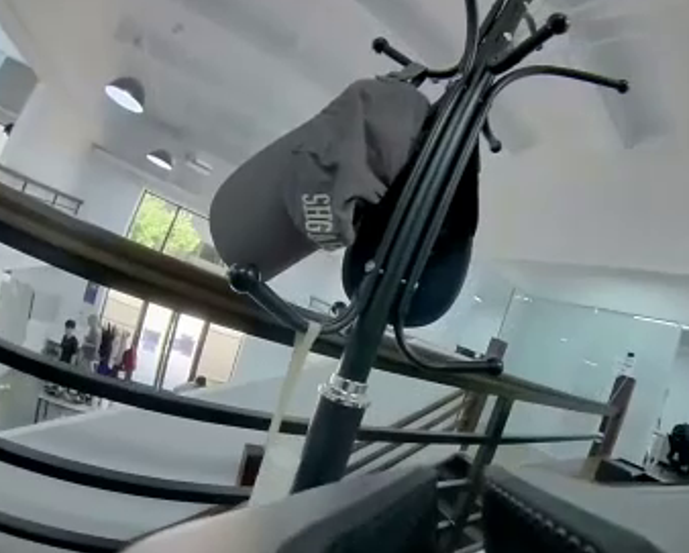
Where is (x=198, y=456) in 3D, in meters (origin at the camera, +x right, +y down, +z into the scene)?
(-1.019, 1.108, 1.870)

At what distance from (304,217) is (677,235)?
3.02 m

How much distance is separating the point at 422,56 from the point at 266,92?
216.1 cm

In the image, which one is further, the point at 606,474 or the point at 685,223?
the point at 685,223

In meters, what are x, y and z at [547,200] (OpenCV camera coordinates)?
(2.096, -0.887, 2.786)

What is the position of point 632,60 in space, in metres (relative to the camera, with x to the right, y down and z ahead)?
(1.979, -1.803, 1.434)

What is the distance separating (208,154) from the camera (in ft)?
17.97

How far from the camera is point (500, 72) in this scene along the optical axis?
0.989 feet

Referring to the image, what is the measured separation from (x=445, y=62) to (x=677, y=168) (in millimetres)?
2505

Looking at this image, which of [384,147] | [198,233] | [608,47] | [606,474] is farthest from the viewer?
[198,233]

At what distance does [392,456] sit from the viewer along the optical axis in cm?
238.6

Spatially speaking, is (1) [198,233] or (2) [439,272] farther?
(1) [198,233]

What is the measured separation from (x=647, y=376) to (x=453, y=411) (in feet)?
8.41

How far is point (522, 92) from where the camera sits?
7.976 feet

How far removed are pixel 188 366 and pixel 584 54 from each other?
6978mm

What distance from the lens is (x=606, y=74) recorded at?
5.549ft

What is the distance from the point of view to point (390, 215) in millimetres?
301

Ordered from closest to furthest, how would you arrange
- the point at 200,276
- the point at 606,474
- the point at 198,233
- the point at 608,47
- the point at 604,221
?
the point at 200,276 → the point at 606,474 → the point at 608,47 → the point at 604,221 → the point at 198,233

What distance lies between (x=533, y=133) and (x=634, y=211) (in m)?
1.42

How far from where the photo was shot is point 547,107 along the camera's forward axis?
7.850 ft

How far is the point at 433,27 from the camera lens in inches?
95.33

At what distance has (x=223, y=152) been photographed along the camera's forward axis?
5349 mm
